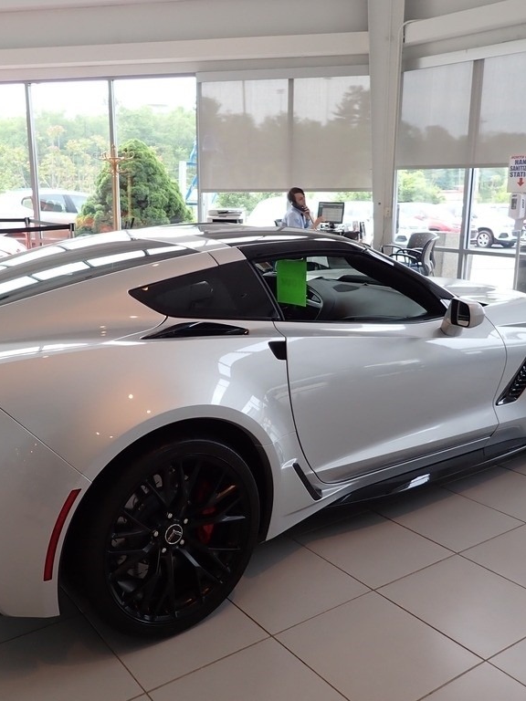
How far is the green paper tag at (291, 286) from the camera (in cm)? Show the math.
Edges: (291, 259), (291, 306)
Actual size ≈ 17.4 cm
Apparent size = 306 − 259 = 47 px
Focal length ≈ 670 px
Distance = focal length × actual size / apparent size = 670 × 17.4 / 47 = 248.0 cm
